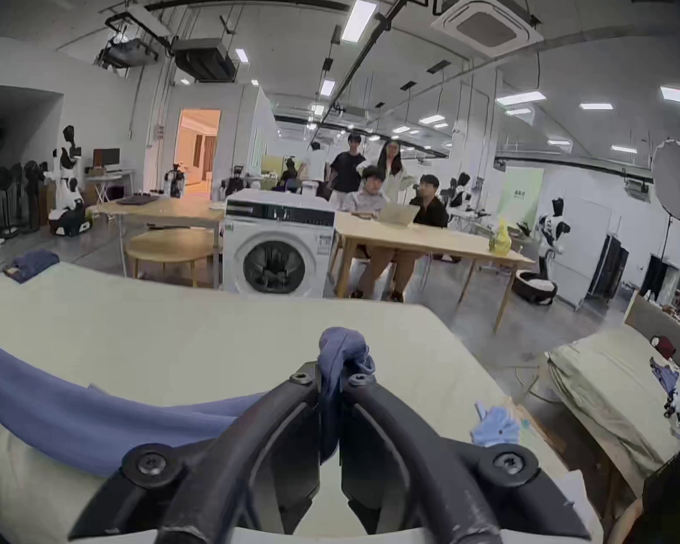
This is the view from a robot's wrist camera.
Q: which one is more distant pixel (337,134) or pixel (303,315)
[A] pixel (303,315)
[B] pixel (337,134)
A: [B]
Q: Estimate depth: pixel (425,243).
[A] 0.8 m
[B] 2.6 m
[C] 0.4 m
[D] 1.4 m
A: [D]
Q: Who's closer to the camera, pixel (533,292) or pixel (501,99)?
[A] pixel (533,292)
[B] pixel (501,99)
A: [A]
